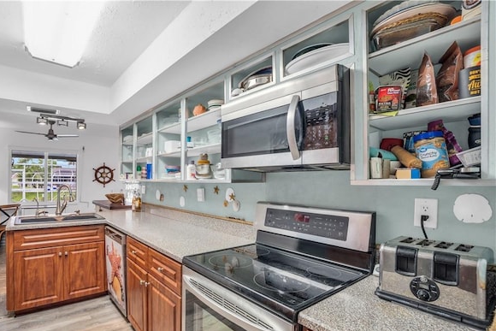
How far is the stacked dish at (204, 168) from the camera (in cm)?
202.3
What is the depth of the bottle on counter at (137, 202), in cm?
349.4
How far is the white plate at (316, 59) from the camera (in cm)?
126.2
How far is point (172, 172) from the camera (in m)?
2.648
